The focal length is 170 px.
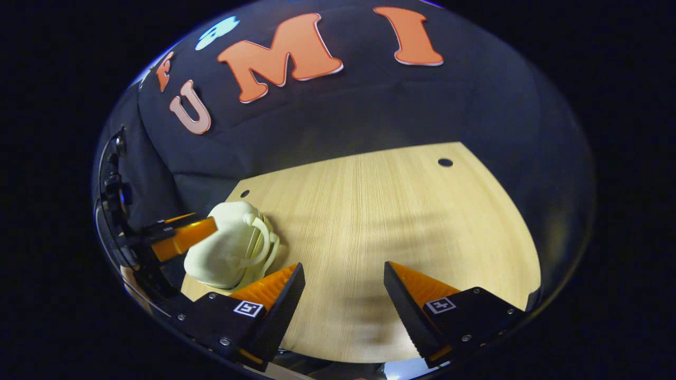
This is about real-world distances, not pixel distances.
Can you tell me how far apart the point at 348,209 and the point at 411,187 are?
0.200 m

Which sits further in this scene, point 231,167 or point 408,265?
point 231,167

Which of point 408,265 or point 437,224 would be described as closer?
point 408,265

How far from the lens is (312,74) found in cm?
37.5

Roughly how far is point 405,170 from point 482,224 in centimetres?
31.6

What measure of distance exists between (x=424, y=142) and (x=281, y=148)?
1.859 feet

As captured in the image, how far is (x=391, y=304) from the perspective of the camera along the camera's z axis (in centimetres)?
25.3

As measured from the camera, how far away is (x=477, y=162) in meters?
0.453

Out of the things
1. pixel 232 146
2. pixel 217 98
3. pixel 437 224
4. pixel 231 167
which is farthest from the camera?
pixel 231 167

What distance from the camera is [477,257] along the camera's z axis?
0.255 m

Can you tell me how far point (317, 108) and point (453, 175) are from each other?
500 millimetres

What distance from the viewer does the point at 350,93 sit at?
1.425 feet

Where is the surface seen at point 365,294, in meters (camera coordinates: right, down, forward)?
(0.053, 0.226, 0.286)

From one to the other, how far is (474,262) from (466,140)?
54.5 centimetres

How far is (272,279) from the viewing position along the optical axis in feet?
0.371

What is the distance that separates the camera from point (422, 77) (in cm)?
35.3

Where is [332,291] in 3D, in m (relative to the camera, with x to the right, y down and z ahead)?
(-0.014, 0.232, 0.307)

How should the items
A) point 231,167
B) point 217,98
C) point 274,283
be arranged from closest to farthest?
point 274,283
point 217,98
point 231,167

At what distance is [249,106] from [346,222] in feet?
1.790

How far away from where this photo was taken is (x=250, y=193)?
697 mm

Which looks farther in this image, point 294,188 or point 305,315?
point 294,188

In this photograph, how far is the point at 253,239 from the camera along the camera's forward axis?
31.7 centimetres

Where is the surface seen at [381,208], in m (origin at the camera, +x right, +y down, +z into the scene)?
(0.113, 0.042, 0.445)
